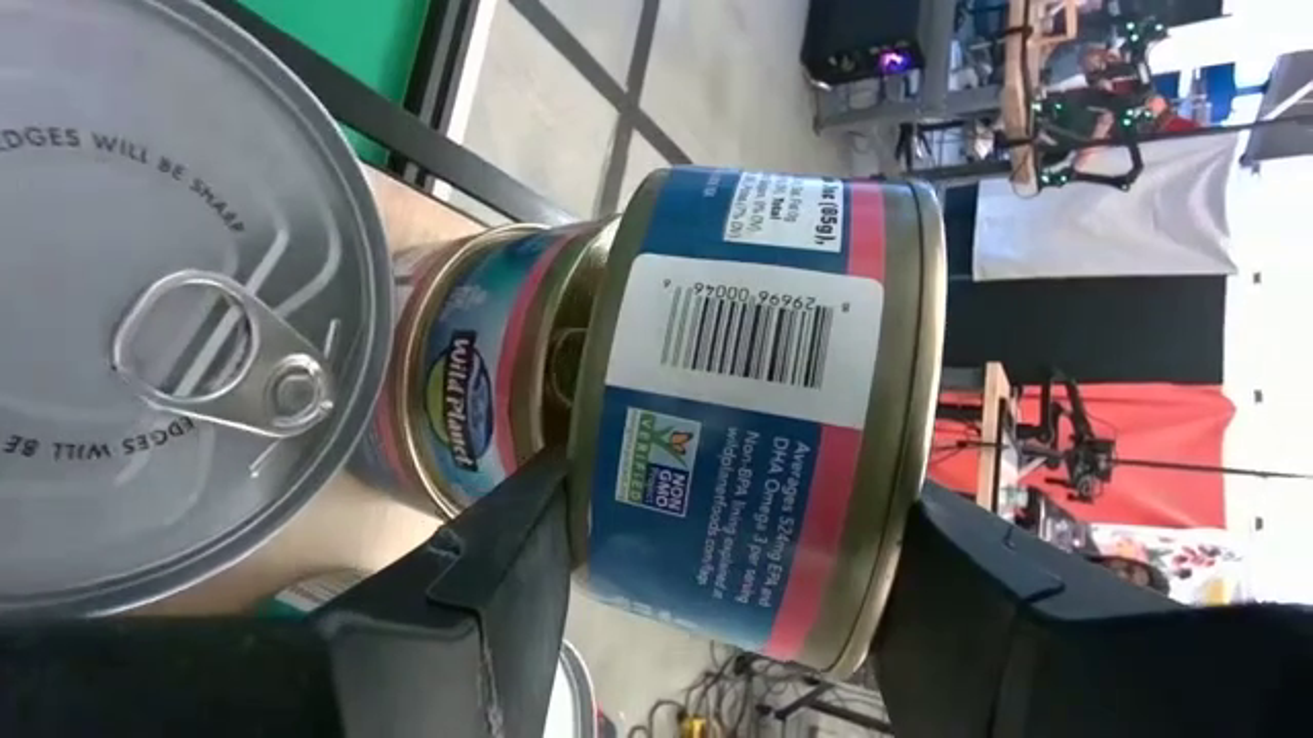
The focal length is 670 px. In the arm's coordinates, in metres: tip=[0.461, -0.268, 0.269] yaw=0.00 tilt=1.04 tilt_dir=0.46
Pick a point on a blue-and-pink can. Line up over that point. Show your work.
Blue-and-pink can: at (760, 400)
Going straight down, the gripper lands at: (452, 454)
Gap right in the picture ≈ -0.018 m (measured parallel to the ground, though from here the point appears right of the landing spot)
Gap up in the picture ≈ 0.013 m
Picture right, in the arm's axes = (cos(yaw), sin(yaw)) = (cos(0.00), sin(0.00)) = (1.000, 0.000)
Picture up, in the arm's axes = (-sin(yaw), cos(yaw)) = (0.000, 1.000)
Move = gap right × picture right + gap up × picture up = -0.018 × (1.000, 0.000) + 0.013 × (0.000, 1.000) = (-0.018, 0.013) m
Target = tip + move = (0.461, -0.268) + (-0.018, 0.013) = (0.443, -0.255) m
Length of the move = √((-0.018)² + 0.013²) = 0.022 m
Already lined up (within 0.02 m)? 0.022 ≥ 0.02, so no
